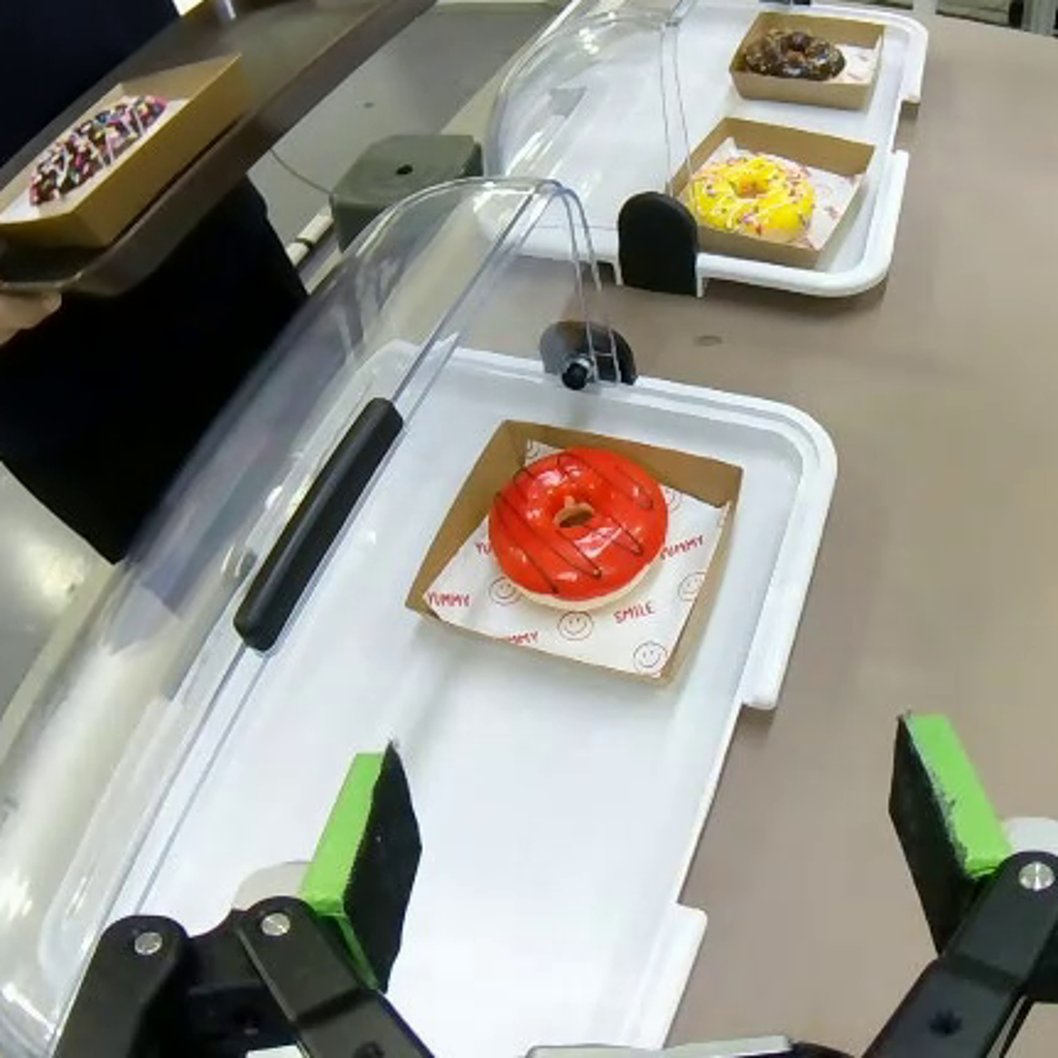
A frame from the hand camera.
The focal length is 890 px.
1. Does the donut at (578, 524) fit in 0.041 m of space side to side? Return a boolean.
False
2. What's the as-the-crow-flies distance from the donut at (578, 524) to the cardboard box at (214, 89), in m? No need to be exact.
0.29 m.
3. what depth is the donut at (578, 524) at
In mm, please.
455 mm.
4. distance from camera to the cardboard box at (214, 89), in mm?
366 mm.
